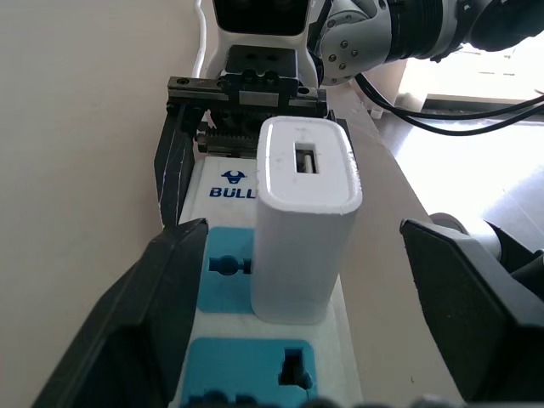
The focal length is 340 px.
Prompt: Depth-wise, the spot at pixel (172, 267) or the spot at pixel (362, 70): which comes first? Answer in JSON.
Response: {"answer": "spot at pixel (172, 267)"}

